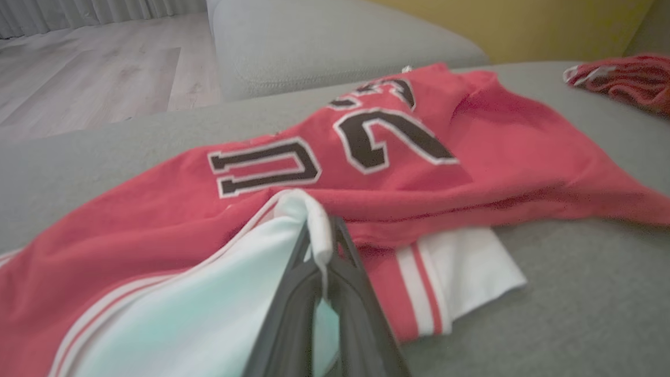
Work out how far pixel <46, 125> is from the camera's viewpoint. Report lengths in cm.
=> 108.3 cm
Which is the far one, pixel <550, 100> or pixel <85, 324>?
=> Pixel <550, 100>
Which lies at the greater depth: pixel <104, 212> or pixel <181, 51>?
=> Pixel <181, 51>
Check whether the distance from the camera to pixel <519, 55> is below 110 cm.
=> Yes
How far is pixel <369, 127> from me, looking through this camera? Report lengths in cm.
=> 15.4 cm
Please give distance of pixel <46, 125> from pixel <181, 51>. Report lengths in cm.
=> 101.3 cm
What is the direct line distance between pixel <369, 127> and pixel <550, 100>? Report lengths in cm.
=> 26.7 cm
